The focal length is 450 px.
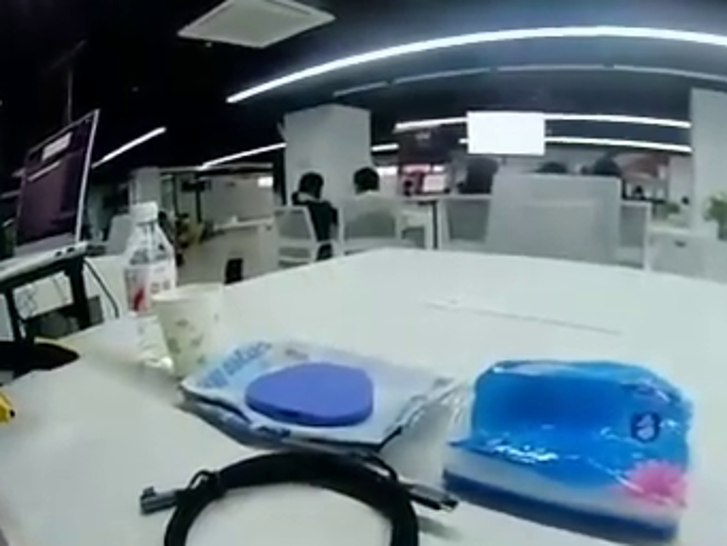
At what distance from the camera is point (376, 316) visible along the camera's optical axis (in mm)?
522

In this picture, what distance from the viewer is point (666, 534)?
0.125 m

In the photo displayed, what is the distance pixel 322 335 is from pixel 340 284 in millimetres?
322

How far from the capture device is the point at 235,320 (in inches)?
22.19

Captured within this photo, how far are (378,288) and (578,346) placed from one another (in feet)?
1.275

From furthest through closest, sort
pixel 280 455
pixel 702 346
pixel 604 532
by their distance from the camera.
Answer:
pixel 702 346 → pixel 280 455 → pixel 604 532

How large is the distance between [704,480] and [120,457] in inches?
12.69

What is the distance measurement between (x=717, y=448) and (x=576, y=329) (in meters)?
0.242

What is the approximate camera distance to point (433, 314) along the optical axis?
20.15 inches

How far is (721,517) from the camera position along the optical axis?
0.408ft

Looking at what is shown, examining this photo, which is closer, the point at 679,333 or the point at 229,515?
the point at 229,515

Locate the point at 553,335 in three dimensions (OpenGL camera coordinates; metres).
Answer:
(0.181, -0.056, -0.401)

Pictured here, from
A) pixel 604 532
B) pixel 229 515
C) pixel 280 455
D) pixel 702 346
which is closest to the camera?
pixel 604 532

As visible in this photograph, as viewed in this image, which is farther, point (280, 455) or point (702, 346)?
point (702, 346)

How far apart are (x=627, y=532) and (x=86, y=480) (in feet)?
0.903

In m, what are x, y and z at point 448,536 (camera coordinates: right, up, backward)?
(0.032, -0.100, -0.149)

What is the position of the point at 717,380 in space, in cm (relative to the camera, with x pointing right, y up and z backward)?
(26.9, -6.8, -25.9)

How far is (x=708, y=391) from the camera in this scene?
0.243 meters

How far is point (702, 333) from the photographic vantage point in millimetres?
374

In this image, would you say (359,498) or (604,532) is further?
(359,498)

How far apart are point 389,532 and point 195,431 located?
0.508ft

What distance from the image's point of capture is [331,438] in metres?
0.226

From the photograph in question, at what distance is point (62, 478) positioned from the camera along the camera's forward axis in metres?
0.202
